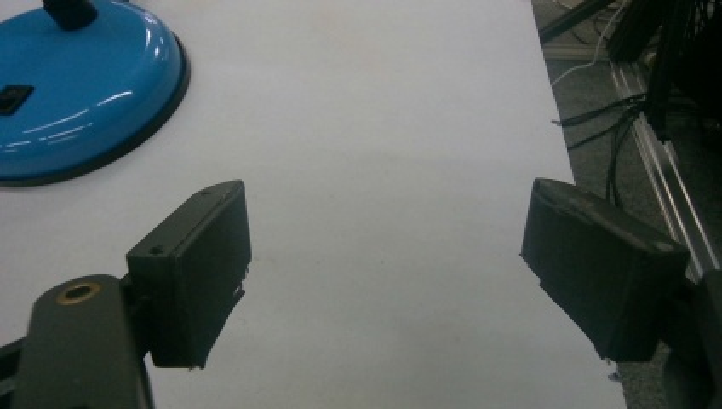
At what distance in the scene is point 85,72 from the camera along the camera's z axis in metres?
0.201

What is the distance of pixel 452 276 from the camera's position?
0.153 metres

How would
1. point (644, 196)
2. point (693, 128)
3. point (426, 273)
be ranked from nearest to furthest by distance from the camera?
1. point (426, 273)
2. point (644, 196)
3. point (693, 128)

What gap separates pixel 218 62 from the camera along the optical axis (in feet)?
0.786

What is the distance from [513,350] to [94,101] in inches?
8.96

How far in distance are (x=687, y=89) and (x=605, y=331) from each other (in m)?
1.340

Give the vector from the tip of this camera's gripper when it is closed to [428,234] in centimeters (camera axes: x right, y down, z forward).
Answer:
(2.1, 0.7, 5.2)

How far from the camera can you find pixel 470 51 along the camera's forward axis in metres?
0.234

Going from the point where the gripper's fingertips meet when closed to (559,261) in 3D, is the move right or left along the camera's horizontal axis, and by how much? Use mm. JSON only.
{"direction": "right", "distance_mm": 37}

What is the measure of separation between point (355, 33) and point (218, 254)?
0.705 ft

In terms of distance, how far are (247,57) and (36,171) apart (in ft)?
0.434

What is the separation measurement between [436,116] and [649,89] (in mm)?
1208

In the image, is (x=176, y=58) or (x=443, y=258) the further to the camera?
(x=176, y=58)

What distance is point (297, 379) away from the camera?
0.135 m

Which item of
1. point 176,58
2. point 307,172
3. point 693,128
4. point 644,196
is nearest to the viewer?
point 307,172

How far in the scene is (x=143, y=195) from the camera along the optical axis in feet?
0.603

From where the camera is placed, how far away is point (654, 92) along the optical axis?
3.411ft

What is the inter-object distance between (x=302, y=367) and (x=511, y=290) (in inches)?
3.44

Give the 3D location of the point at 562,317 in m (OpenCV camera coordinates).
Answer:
(0.078, 0.044, 0.142)

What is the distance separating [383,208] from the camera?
173mm

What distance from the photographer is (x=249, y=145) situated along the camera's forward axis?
0.653 feet

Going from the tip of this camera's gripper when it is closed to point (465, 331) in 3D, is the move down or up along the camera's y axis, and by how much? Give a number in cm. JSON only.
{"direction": "down", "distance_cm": 4.2}

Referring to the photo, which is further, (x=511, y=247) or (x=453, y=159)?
(x=453, y=159)

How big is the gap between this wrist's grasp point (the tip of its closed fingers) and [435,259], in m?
0.054

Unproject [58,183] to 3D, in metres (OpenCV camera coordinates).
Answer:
(-0.157, -0.011, 0.191)

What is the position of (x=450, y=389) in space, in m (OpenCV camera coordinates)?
(0.032, 0.066, 0.131)
